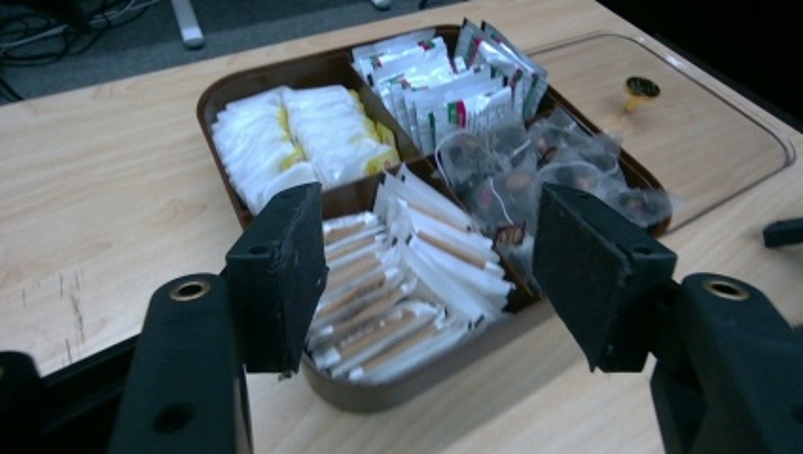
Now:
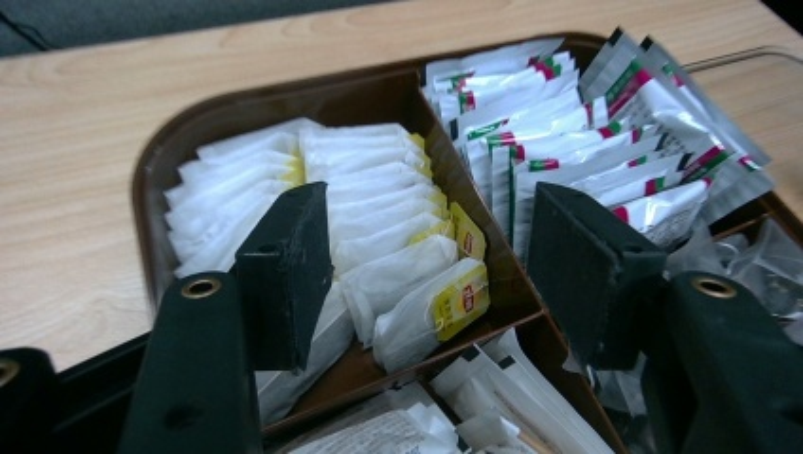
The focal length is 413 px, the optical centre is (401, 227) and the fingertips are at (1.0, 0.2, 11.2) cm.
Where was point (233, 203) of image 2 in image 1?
[249, 129]
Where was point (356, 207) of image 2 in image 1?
[318, 126]
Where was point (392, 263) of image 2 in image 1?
[342, 152]
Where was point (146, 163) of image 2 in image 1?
[202, 113]
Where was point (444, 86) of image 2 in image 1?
[365, 61]
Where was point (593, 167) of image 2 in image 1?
[449, 87]
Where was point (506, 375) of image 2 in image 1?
[405, 186]
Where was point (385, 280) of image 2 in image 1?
[338, 163]
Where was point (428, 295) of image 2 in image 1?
[363, 164]
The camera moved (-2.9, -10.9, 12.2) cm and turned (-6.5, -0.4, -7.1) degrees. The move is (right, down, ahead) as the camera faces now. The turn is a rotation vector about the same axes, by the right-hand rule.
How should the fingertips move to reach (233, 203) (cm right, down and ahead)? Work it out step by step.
In image 1: (249, 129)
Lens distortion: small
Without the rotation = (249, 129) rotated by (6.5, 0.4, 7.1) degrees = (263, 60)
Parallax in y = 60 - 203 = -143 px
Pixels from centre = 60 - 227 = -167 px
Depth = (focal length × move down - pixels from centre × move ahead) / parallax = (413 × (-10.9) - (-167) × 12.2) / (-143) = (-4501.7 - (-2037.4)) / (-143) = -2464.3 / (-143) = 17.2 cm
Right of the camera = (x - centre x) × depth / focal length = (233 - 401) × 17.2 / 413 = -7.0 cm
Down from the camera = (y - centre y) × depth / focal length = (203 - 227) × 17.2 / 413 = -1.0 cm
From the fingertips = (right, down, depth) - fingertips = (-7.0, -1.0, 17.2) - (1.0, 0.2, 11.2) = (-8.0, -1.2, 6.0) cm
Between the fingers? no
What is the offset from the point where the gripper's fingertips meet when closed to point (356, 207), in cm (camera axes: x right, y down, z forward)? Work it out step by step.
In image 1: (318, 126)
Lens distortion: small
Without the rotation = (318, 126) rotated by (6.5, 0.4, 7.1) degrees = (335, 65)
Parallax in y = 65 - 207 = -142 px
Pixels from centre = 65 - 227 = -162 px
Depth = (focal length × move down - pixels from centre × move ahead) / parallax = (413 × (-10.9) - (-162) × 12.2) / (-142) = (-4501.7 - (-1976.4)) / (-142) = -2525.3 / (-142) = 17.8 cm
Right of the camera = (x - centre x) × depth / focal length = (356 - 401) × 17.8 / 413 = -1.9 cm
Down from the camera = (y - centre y) × depth / focal length = (207 - 227) × 17.8 / 413 = -0.9 cm
From the fingertips = (right, down, depth) - fingertips = (-1.9, -0.9, 17.8) - (1.0, 0.2, 11.2) = (-2.9, -1.1, 6.6) cm
Between the fingers? no
